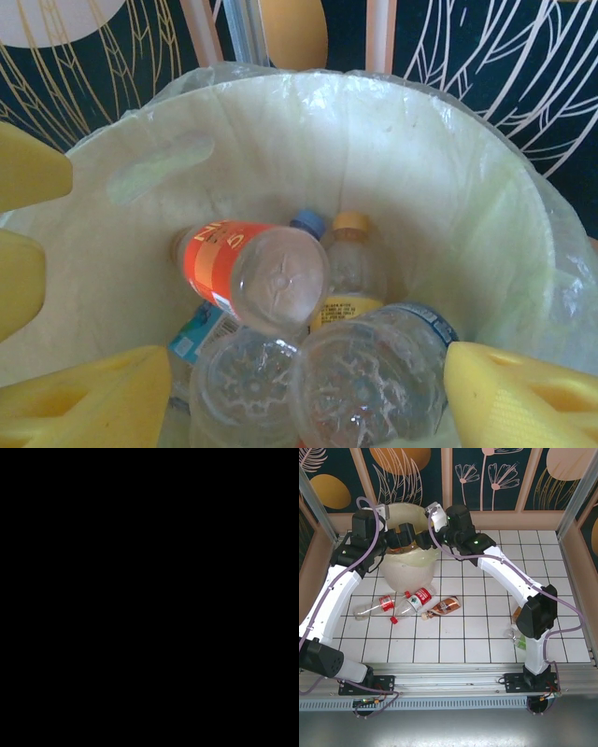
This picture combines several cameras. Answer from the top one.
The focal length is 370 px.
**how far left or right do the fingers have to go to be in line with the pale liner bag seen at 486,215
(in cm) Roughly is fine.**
10 centimeters right, roughly.

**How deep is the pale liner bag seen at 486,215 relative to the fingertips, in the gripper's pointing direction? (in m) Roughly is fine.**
0.12 meters forward.

